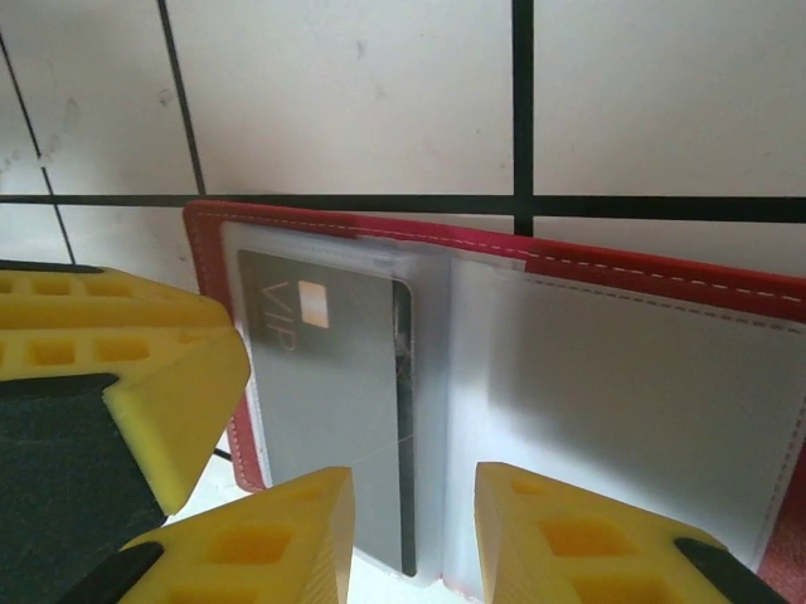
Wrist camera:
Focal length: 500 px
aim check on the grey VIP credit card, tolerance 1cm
Nope.
